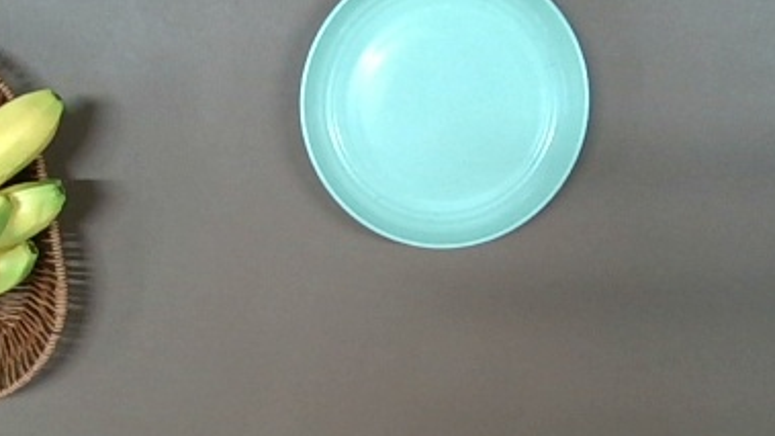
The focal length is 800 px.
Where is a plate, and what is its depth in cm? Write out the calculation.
Position in the image: (444, 78)
Edge pixels: (301, 101), (589, 101)
Size in pixels = 589 - 301 = 288 px
Actual size: about 19.8 cm
Depth = focal length * actual size / size in pixels = 800 * 19.8 / 288 = 55.0 cm
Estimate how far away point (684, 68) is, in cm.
55.9
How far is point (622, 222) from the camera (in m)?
0.59
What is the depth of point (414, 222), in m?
0.57
